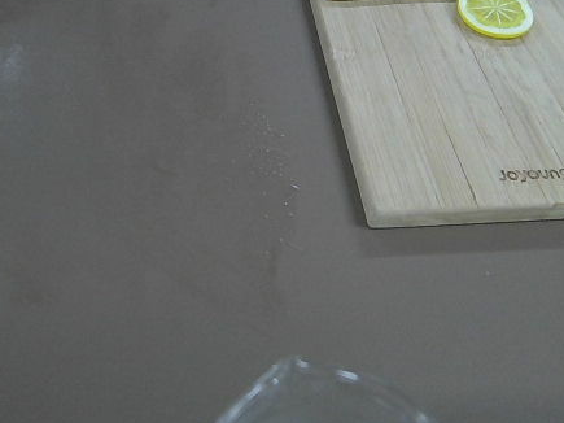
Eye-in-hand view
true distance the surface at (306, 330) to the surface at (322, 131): 15 cm.
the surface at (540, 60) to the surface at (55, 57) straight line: 36 cm.
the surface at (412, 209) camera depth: 36 cm.
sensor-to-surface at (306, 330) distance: 32 cm.
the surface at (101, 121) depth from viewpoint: 40 cm.
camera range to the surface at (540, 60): 45 cm.
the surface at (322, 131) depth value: 41 cm.
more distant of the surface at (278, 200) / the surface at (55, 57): The surface at (55, 57).
